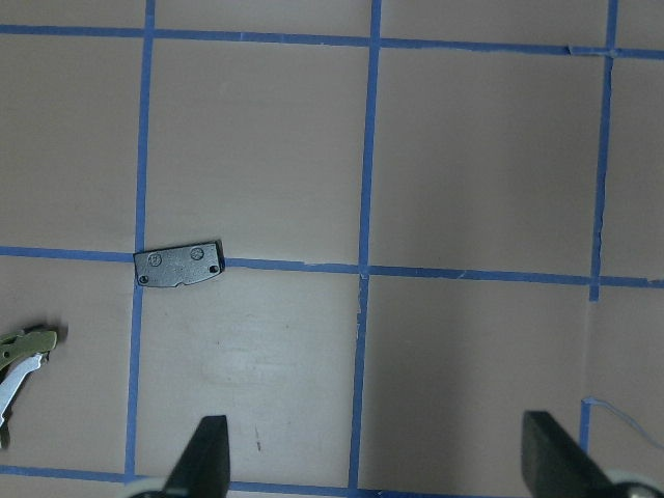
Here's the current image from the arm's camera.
Please tell me the depth of pixel (496, 352) as seen from the camera. Measure in inches. Tell me briefly.
20.0 inches, roughly.
Distance from camera to pixel (132, 425): does it exceed 10 inches?
Yes
Estimate depth: pixel (535, 245). Measure in inches. Tell me briefly.
Close to 19.9 inches.
Camera distance of pixel (467, 393) in inches? Tell me briefly.
I'd say 20.1 inches.
Tell me how far into the scene pixel (606, 147) sits, measured from the camera. Measure in inches. Tell me briefly.
Maybe 19.7 inches.
What's the camera's distance to pixel (409, 395) in inches? Tell me briefly.
20.1 inches or so.
